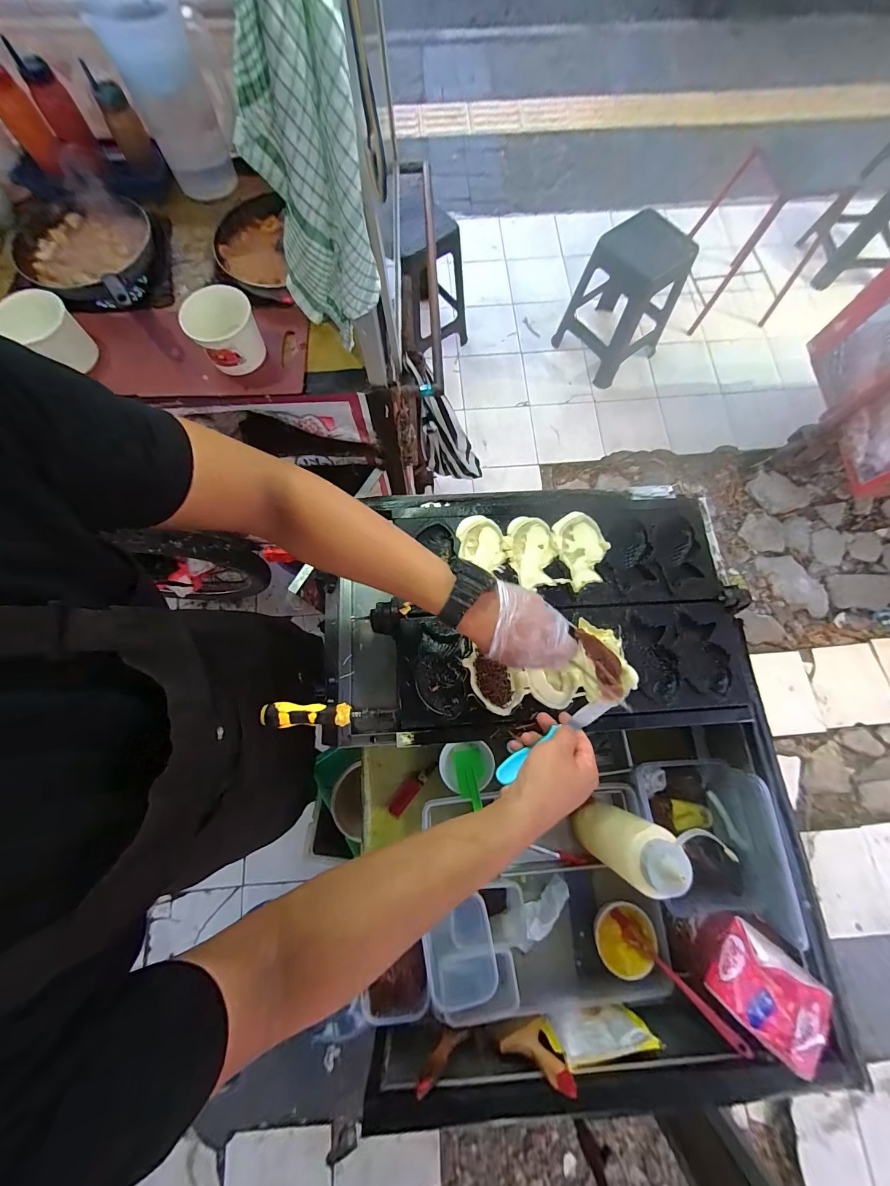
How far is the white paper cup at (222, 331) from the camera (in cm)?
62.8
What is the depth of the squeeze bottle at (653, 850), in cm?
54.3
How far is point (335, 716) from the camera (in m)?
0.52
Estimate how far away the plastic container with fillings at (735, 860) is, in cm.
59.2
